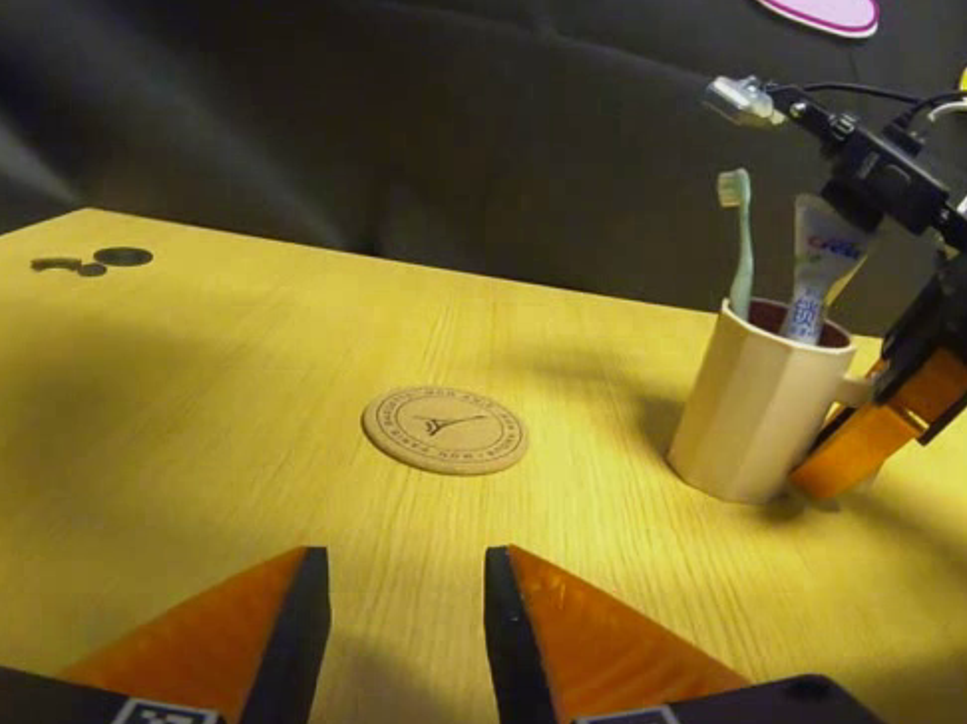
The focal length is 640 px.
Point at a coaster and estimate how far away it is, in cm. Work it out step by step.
Position in the image: (442, 432)
Edge pixels: (360, 420), (528, 441)
Apparent size = √((528 - 360)² + (441 - 420)²) = 169 px
Physical size ≈ 9.2 cm
Depth = focal length × physical size / apparent size = 640 × 9.2 / 169 = 34.8 cm
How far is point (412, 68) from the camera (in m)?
0.532
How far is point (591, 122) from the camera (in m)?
0.538
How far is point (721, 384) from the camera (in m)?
0.294
